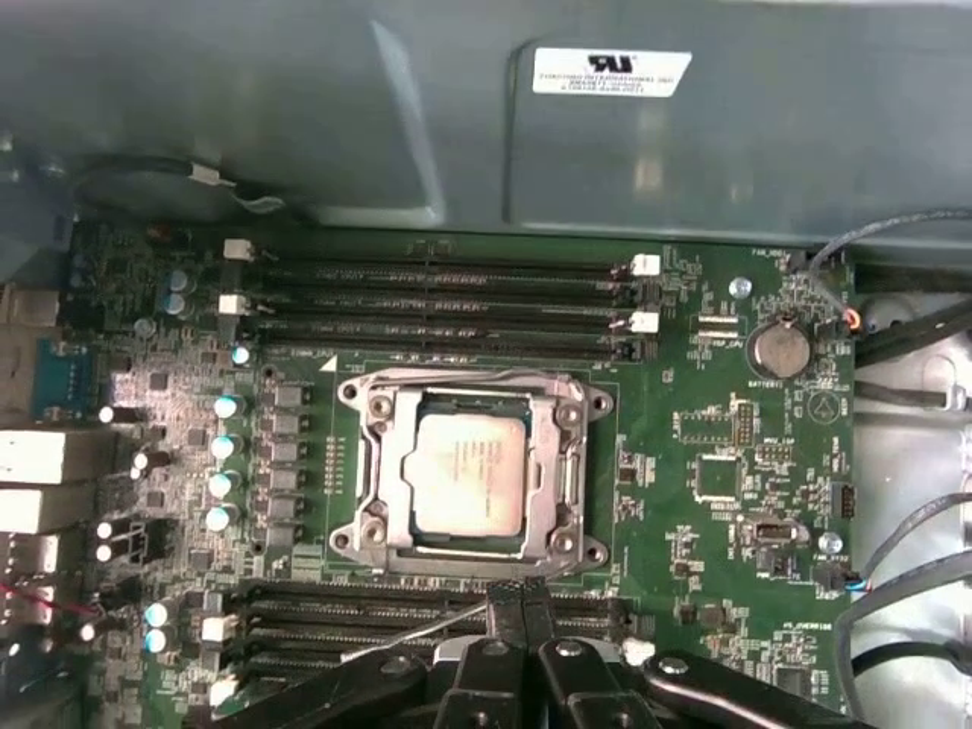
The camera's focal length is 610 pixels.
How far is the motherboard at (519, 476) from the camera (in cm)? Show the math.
Actual span ≈ 28.2 cm
Opposite edges: (99, 476), (849, 476)
Apparent span = 849 - 99 = 750 px
Depth = focal length * actual span / apparent span = 610 * 28.2 / 750 = 22.9 cm
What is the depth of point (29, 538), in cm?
21.2
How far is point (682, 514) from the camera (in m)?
0.22
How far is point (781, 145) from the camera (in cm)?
15.0
